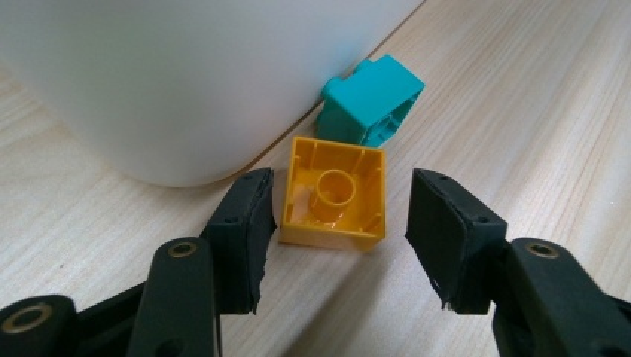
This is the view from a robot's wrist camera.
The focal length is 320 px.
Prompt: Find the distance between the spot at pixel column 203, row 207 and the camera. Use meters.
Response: 0.118m.

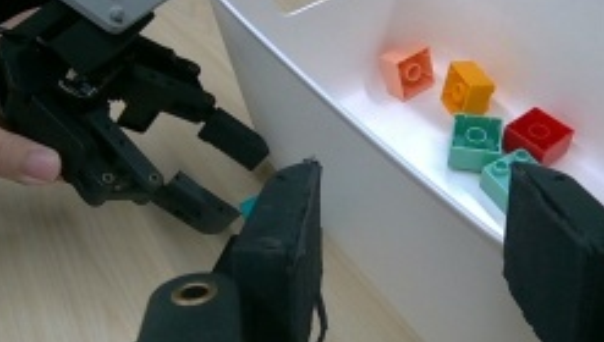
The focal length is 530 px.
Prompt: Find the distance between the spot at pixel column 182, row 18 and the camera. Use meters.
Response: 0.514m.

